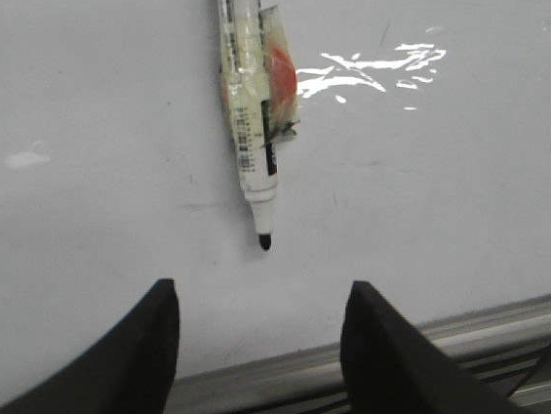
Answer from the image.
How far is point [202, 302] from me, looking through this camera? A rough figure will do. 8 in.
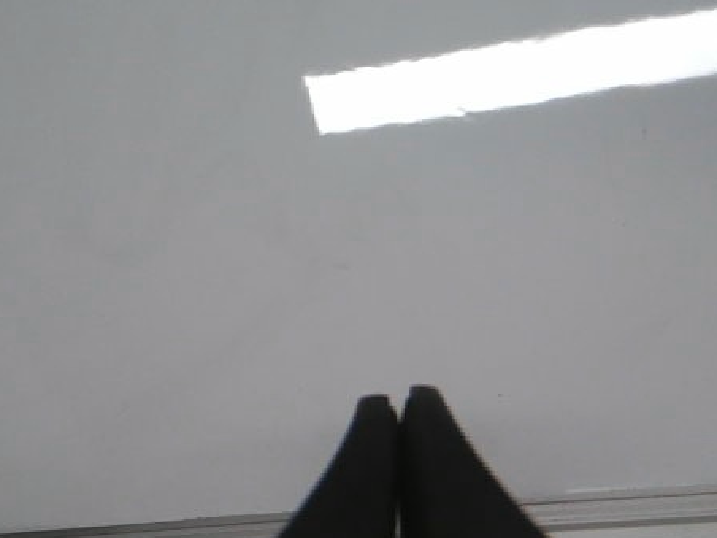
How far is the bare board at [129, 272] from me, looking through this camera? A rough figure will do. 12 in.
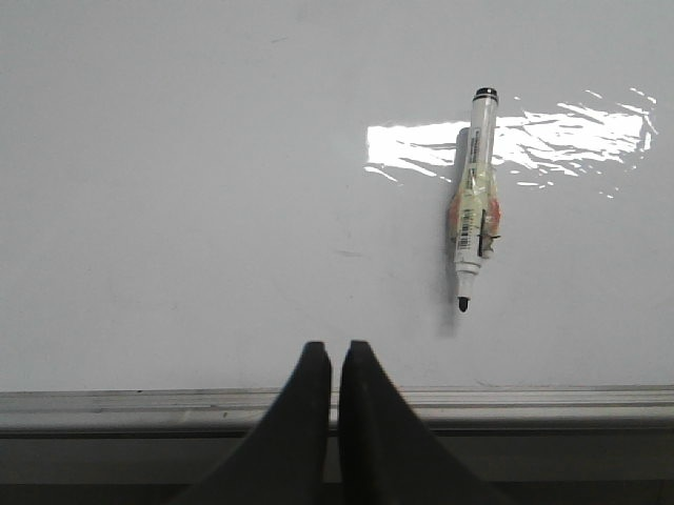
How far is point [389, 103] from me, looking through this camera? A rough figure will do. 14 in.
